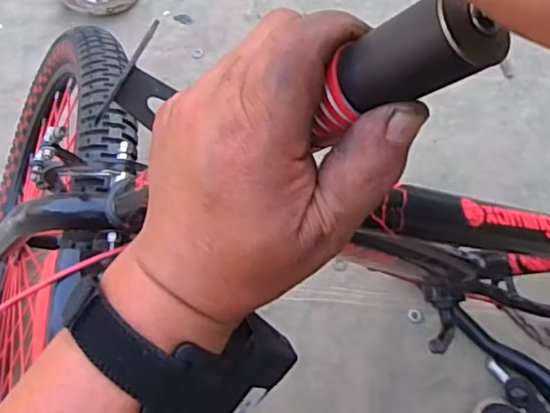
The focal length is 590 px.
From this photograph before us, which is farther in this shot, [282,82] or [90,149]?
[90,149]

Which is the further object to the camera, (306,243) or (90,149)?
(90,149)

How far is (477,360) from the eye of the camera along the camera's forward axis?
33.22 inches

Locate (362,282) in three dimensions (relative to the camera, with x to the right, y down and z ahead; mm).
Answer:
(122, 105, 904)

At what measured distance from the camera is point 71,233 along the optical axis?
456 mm

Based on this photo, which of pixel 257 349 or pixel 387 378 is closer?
pixel 257 349

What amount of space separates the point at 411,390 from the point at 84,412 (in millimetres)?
682

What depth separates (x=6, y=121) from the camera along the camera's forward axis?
3.178ft

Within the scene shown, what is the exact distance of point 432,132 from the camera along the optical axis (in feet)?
3.256

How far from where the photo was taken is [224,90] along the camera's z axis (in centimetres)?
21.6

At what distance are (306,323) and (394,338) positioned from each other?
12.2 cm

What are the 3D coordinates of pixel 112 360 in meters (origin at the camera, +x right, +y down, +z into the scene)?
(-0.066, 0.061, 0.237)

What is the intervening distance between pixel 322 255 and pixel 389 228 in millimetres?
187

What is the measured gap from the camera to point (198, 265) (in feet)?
0.760

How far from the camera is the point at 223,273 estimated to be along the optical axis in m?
0.231

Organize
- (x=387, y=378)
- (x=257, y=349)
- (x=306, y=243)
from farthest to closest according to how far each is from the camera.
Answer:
(x=387, y=378) → (x=257, y=349) → (x=306, y=243)

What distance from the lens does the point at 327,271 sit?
90.7cm

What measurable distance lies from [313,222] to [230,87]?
5.9cm

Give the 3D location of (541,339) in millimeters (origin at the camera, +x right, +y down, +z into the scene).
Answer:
(343, 168, 863)

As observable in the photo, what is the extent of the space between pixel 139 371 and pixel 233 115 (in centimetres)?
10.8

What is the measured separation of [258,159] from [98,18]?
36.24 inches

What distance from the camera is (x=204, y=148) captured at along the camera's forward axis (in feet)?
0.710

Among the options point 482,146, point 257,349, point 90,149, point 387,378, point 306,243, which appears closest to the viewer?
point 306,243
